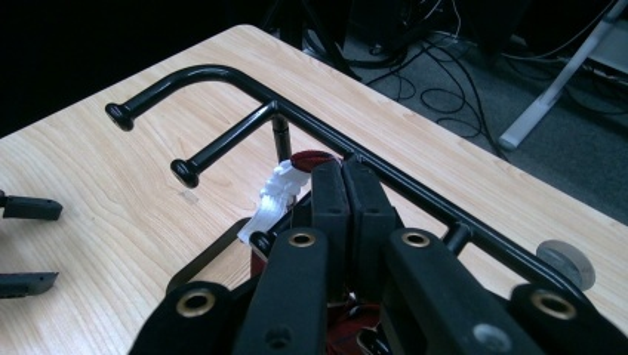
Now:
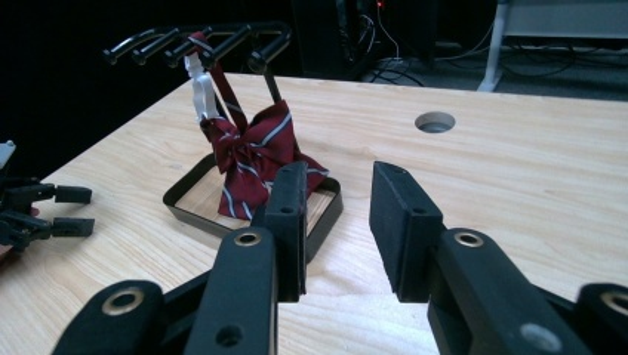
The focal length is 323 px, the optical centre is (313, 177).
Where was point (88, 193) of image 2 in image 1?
[56, 209]
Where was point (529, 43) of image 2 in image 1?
[602, 70]
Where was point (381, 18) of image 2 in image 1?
out of view
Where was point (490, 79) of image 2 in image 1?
[548, 100]
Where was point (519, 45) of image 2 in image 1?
[593, 67]
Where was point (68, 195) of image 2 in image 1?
[25, 210]
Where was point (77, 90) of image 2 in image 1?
out of view
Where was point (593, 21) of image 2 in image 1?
out of view
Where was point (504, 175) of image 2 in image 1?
out of view
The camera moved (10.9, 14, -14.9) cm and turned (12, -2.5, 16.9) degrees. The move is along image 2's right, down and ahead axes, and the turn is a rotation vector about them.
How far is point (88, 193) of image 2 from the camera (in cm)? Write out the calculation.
Match in image 1: (56, 209)
Lens distortion: small
With the camera's turn undone = (56, 209) rotated by (-12, 2.5, -16.9) degrees = (93, 352)
Shift in y = 352 − 193 = 159 px
Pixels from centre = 352 − 177 = 175 px
Depth = (focal length × move down − pixels from centre × move ahead) ÷ shift = (323 × 14 − 175 × (-14.9)) ÷ 159 = (4522 − (-2607.5)) ÷ 159 = 7129.5 ÷ 159 = 44.8 cm
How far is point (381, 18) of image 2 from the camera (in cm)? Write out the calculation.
Match in image 1: out of view, so can't triangulate
Estimated depth ≈ 184.4 cm
